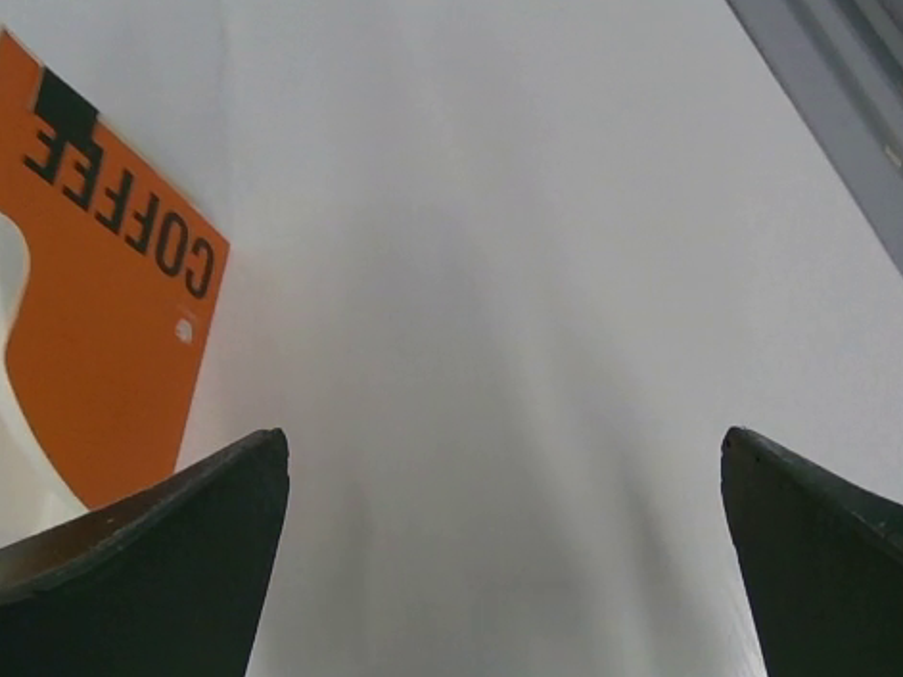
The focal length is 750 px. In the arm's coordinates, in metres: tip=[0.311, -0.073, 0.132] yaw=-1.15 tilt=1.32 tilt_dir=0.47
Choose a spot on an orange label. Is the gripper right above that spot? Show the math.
Orange label: at (104, 350)
Going straight down, the gripper lands at: (563, 551)
Error right in the picture ≈ -0.145 m
Error up in the picture ≈ 0.060 m
Picture right, in the arm's axes = (cos(yaw), sin(yaw)) = (cos(-1.15), sin(-1.15)) = (0.408, -0.913)
Picture up, in the arm's axes = (-sin(yaw), cos(yaw)) = (0.913, 0.408)
Move = error right × picture right + error up × picture up = -0.145 × (0.408, -0.913) + 0.060 × (0.913, 0.408) = (-0.004, 0.157) m
Goal = tip + move = (0.311, -0.073) + (-0.004, 0.157) = (0.307, 0.084) m
Distance to move = √((-0.004)² + 0.157²) = 0.157 m
Lined up (within 0.02 m)? 0.157 ≥ 0.02, so no
